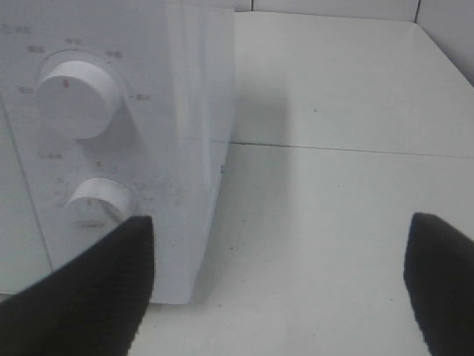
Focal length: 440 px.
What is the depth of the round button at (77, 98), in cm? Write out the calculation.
Real size ≈ 3.9 cm
Edges: (56, 129), (99, 67)
Apparent size = sqrt((99 - 56)^2 + (129 - 67)^2) = 75 px
Depth = focal length * real size / apparent size = 440 * 3.9 / 75 = 22.9 cm
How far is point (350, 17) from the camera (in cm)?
106.8
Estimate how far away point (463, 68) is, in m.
0.820
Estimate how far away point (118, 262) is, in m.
0.094
